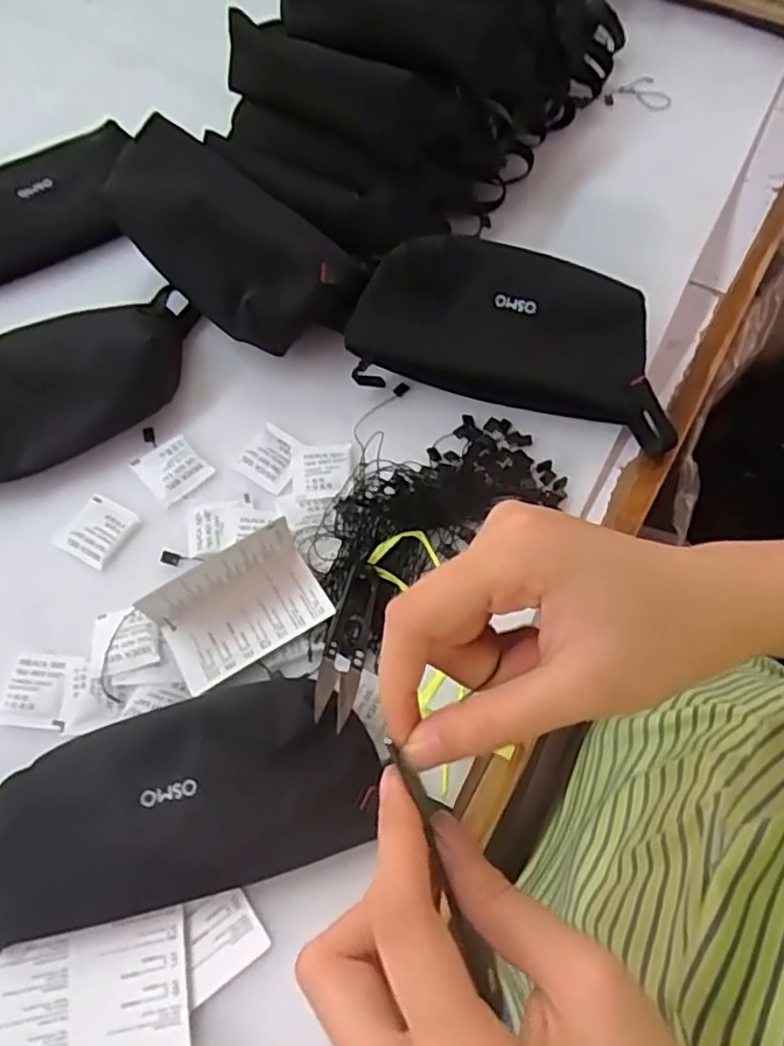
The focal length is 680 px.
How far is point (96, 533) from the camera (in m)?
0.41
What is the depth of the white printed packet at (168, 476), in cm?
43.5
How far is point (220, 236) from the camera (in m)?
0.43
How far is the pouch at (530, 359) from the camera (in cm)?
43.9
